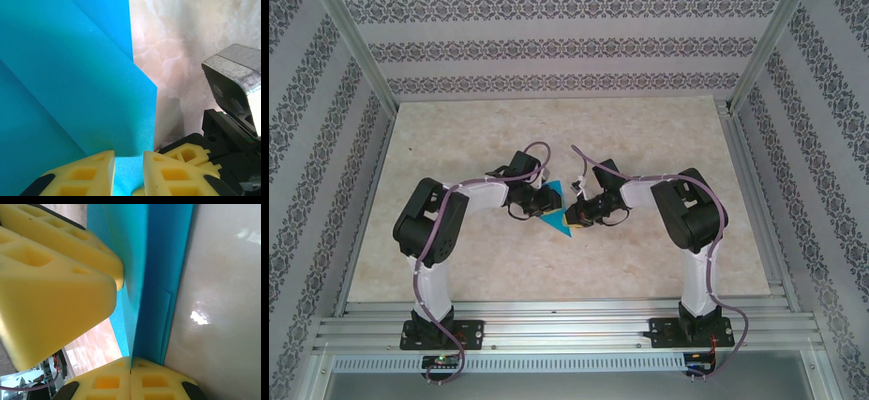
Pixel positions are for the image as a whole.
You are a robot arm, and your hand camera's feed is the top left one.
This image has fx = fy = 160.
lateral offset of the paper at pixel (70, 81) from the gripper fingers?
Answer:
left by 25 millimetres
